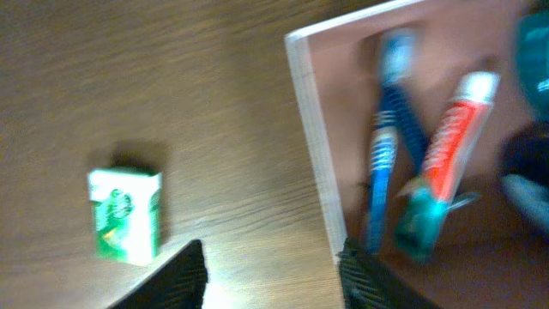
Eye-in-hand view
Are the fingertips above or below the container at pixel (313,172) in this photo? Below.
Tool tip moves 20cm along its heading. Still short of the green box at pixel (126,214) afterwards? No.
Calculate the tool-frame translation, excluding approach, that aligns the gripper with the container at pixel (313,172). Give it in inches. Right by 1.4in / down by 2.0in.
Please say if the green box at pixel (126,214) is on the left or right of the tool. Left.
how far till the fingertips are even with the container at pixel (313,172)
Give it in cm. 14.5cm.
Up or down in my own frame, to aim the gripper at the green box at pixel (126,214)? Down.
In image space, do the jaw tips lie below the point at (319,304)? No.
